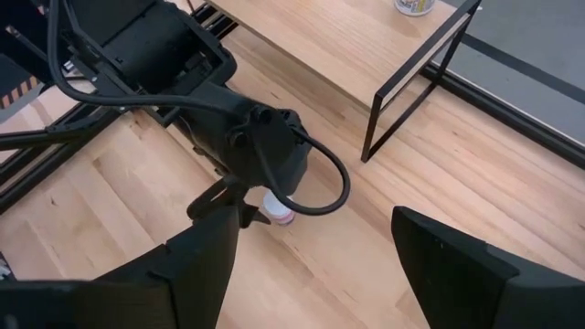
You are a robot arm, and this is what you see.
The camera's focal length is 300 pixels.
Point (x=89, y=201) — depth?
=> 514 millimetres.
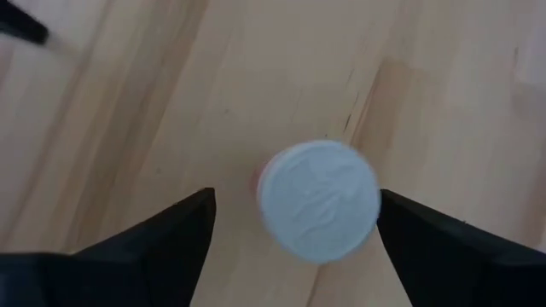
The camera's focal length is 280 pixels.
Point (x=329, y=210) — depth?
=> 90 millimetres.
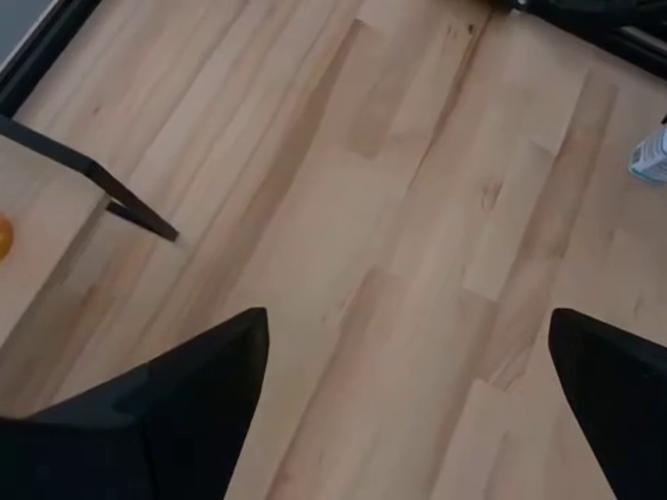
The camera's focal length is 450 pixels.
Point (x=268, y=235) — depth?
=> 460 millimetres.
